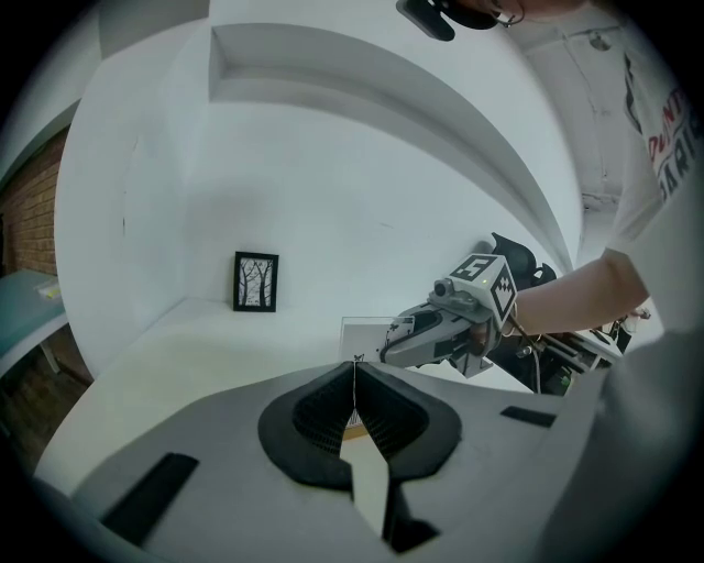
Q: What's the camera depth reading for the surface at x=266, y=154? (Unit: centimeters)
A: ~33.1 centimeters.
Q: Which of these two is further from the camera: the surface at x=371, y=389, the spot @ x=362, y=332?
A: The spot @ x=362, y=332.
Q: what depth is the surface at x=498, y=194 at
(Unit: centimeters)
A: ~61.9 centimeters.
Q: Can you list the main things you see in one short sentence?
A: I see my black gripper fingers, a framed picture, a person's arm with another grey gripper bearing printed markers, white walls, and a table off to the left.
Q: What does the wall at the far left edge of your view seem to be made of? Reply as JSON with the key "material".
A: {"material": "brick"}
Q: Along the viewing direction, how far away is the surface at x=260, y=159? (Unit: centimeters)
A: ~33.1 centimeters.
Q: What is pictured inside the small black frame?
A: Dark, bare trees
